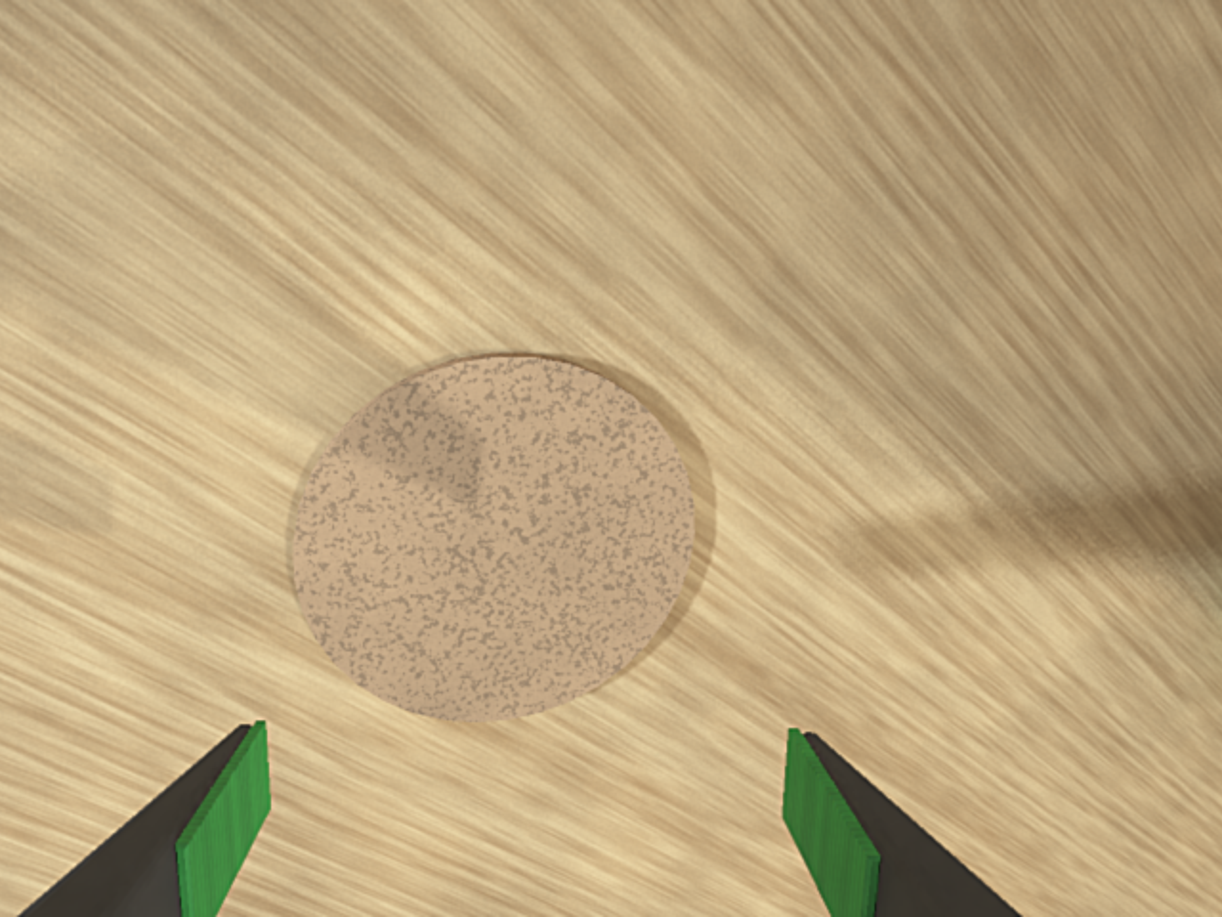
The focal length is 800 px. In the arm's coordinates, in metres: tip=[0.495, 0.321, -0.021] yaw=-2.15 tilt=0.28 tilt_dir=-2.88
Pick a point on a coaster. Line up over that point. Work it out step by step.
Coaster: at (493, 537)
Going straight down, the gripper lands at: (458, 537)
Gap right in the picture ≈ 0.009 m
Gap up in the picture ≈ 0.000 m
Picture right, in the arm's axes = (cos(yaw), sin(yaw)) = (cos(-2.15), sin(-2.15)) = (-0.547, -0.837)
Picture up, in the arm's axes = (-sin(yaw), cos(yaw)) = (0.837, -0.547)
Move = gap right × picture right + gap up × picture up = 0.009 × (-0.547, -0.837) + 0.000 × (0.837, -0.547) = (-0.005, -0.008) m
Goal = tip + move = (0.495, 0.321) + (-0.005, -0.008) = (0.490, 0.313) m
Length of the move = √((-0.005)² + (-0.008)²) = 0.009 m
Lined up to begin with (within 0.02 m)? 0.009 < 0.02, so yes
